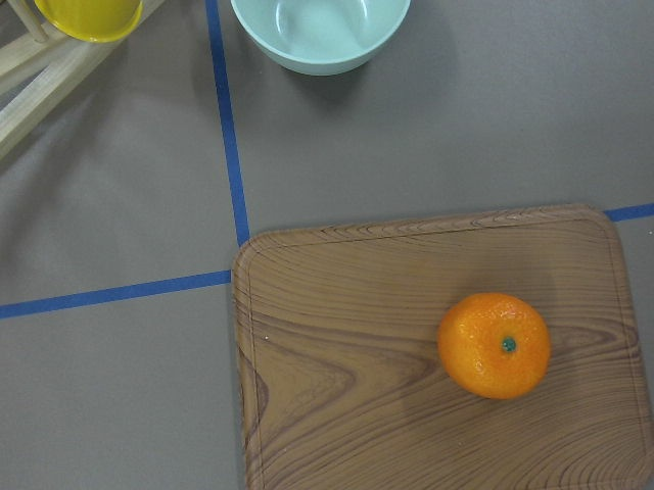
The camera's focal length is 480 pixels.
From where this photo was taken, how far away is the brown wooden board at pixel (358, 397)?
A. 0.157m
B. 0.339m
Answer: B.
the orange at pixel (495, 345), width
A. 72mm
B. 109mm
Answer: A.
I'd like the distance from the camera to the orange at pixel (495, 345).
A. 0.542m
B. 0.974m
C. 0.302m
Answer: C.
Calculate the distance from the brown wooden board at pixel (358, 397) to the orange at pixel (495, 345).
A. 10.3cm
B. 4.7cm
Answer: A.
